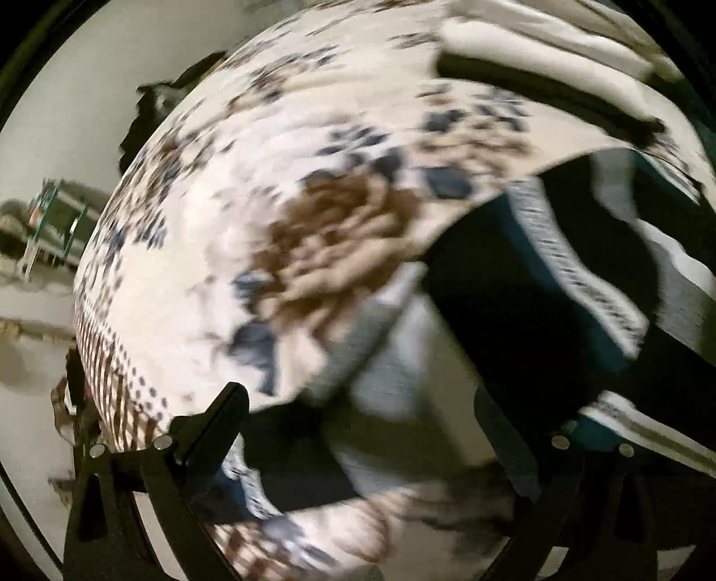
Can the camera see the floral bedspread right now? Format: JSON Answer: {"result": true}
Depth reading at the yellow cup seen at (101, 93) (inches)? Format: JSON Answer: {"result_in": null}
